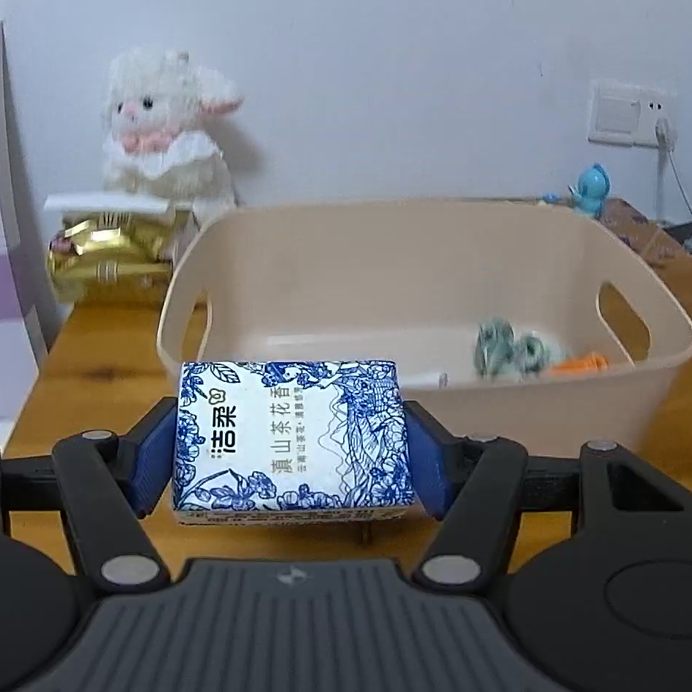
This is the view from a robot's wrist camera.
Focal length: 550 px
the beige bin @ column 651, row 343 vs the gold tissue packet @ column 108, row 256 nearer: The beige bin.
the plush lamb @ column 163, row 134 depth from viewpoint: 551 mm.
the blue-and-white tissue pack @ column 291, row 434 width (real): 58 mm.
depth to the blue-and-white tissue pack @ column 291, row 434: 134 mm.
